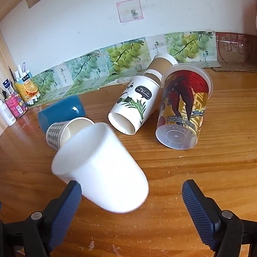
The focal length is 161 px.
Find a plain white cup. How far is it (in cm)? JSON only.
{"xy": [101, 166], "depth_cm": 11.9}
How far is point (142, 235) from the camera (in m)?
0.148
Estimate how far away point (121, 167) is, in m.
0.133
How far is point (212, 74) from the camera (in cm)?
35.5
